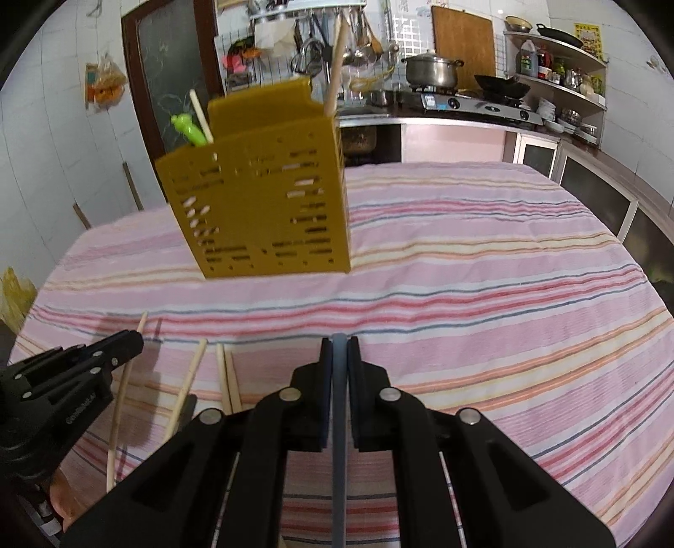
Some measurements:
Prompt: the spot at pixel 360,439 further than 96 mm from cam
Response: no

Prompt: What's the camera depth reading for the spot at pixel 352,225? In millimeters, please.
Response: 276 mm

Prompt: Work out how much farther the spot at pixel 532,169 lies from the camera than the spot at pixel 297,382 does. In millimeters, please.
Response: 281 mm

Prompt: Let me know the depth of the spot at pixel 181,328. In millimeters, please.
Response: 195 mm

